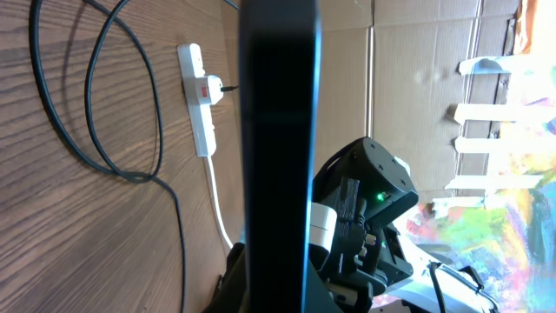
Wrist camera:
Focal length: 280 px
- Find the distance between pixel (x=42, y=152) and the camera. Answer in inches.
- About 8.3 in.
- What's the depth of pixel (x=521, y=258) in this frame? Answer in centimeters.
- About 110.4 cm.
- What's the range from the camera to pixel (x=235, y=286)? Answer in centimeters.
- About 7.1 cm.
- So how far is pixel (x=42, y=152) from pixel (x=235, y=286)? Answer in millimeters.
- About 222 mm.
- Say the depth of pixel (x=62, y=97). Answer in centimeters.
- About 23.3 cm.
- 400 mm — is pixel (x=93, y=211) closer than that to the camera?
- Yep.
